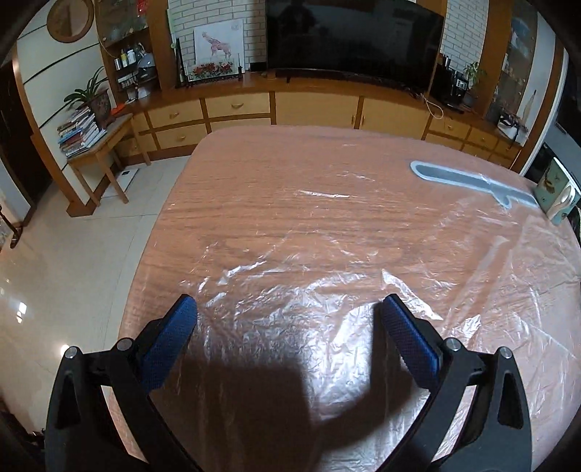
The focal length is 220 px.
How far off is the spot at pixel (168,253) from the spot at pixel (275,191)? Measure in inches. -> roughly 3.5 inches
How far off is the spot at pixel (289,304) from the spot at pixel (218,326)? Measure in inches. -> roughly 1.6 inches
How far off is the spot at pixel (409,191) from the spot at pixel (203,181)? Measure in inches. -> roughly 6.9 inches
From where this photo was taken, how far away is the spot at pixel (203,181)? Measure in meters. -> roughly 0.173 meters
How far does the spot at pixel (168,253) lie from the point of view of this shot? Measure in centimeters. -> roughly 13.3 centimeters
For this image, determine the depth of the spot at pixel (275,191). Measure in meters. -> roughly 0.165 meters
